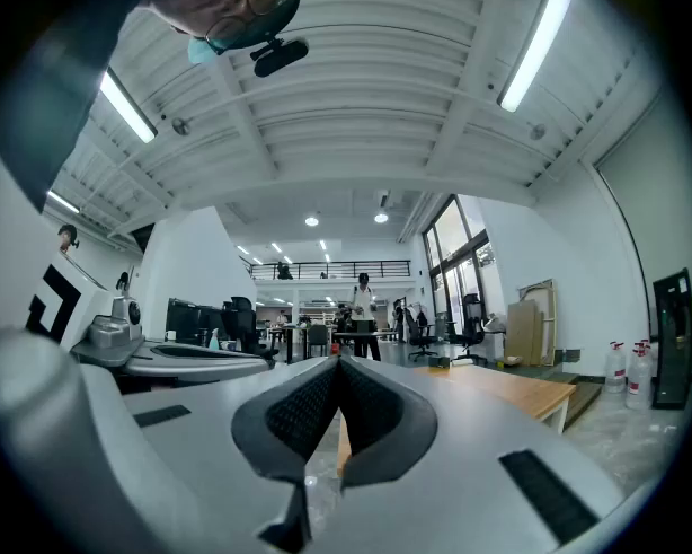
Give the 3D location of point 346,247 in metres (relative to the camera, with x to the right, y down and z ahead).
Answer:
(0.024, -1.157, 6.634)

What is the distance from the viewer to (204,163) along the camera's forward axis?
148.8cm

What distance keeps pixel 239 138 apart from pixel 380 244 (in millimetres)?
5905

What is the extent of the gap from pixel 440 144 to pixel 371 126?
0.753 m

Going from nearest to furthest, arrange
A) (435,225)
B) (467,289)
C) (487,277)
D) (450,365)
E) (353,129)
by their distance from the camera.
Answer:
1. (450,365)
2. (353,129)
3. (487,277)
4. (467,289)
5. (435,225)

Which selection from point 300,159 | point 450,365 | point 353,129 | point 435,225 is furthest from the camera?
point 435,225

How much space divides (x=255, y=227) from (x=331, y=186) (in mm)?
5828

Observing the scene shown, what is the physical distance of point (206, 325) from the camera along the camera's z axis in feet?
8.335

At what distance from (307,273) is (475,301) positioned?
17.753 feet

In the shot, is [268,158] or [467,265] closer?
[268,158]

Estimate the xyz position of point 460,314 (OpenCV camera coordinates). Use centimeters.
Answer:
(333.3, 108.7, 438.7)

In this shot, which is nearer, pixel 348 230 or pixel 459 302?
pixel 459 302

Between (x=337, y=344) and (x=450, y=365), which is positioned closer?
(x=450, y=365)

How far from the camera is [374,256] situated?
658.1cm

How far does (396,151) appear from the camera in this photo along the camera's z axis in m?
1.645

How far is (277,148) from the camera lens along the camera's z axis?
154.9cm

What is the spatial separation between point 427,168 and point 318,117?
4.398ft

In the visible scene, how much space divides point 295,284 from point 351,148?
5229mm

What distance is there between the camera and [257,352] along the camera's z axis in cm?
184.7

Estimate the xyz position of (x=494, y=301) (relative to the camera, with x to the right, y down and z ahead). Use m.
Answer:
(3.331, 0.563, 3.120)

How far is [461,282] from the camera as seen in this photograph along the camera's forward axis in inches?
173.22

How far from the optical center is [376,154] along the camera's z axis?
1.688 metres

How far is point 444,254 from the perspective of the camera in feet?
17.395
